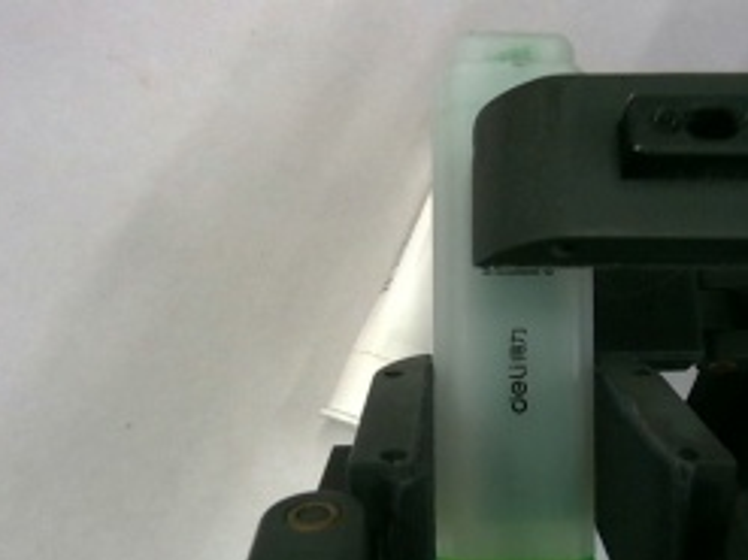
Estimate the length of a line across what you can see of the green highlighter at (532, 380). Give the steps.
Real size ~ 2.0 cm
Edges: (437, 382), (589, 380)
Apparent size = sqrt((589 - 437)**2 + (382 - 380)**2) = 152 px
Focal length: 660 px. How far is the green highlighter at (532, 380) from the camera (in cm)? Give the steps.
Distance from the camera = focal length * real size / apparent size = 660 * 2.0 / 152 = 8.7 cm
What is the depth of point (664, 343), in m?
0.101
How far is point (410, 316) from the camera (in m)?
0.168
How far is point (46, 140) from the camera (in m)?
0.168
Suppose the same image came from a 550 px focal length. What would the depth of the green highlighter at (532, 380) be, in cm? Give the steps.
Distance from the camera = focal length * real size / apparent size = 550 * 2.0 / 152 = 7.2 cm
